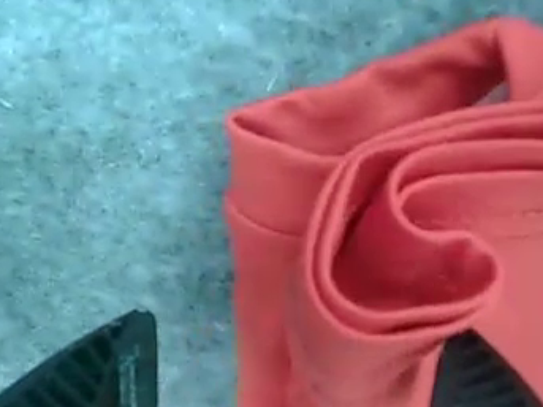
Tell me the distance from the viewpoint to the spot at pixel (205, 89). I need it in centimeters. ~13.8cm.
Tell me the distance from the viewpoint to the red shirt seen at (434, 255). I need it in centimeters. ~11.9cm.
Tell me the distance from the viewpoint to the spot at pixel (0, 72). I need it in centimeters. ~13.3cm.
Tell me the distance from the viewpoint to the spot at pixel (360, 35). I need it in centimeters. ~13.4cm.
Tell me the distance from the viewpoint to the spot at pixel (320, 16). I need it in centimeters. ~13.2cm.
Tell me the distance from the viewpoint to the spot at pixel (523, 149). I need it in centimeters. ~12.3cm.
